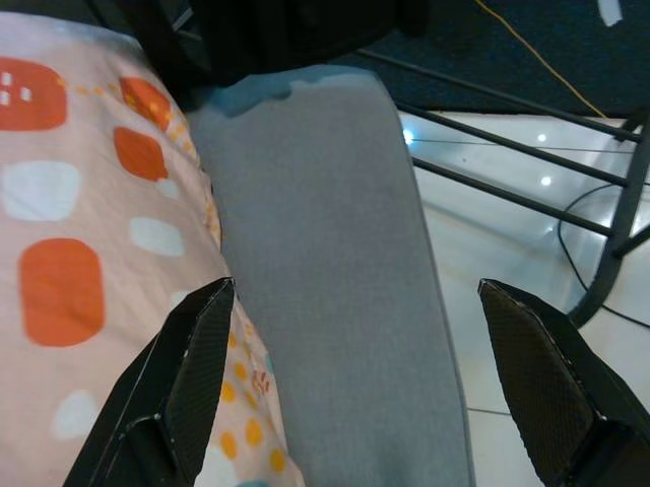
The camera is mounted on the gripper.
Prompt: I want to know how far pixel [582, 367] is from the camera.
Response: 7.6 cm.

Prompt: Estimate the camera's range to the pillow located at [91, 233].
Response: 29.4 cm.

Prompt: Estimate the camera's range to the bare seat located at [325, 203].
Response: 50.0 cm.

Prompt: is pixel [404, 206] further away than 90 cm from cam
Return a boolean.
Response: False

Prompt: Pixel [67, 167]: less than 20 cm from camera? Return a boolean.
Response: False

